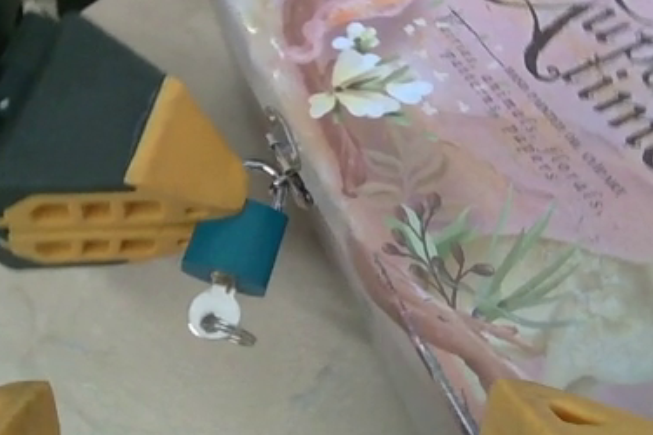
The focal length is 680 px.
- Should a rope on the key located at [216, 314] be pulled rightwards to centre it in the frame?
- yes
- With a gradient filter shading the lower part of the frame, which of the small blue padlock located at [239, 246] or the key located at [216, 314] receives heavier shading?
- the key
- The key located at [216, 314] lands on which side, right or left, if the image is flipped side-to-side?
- right
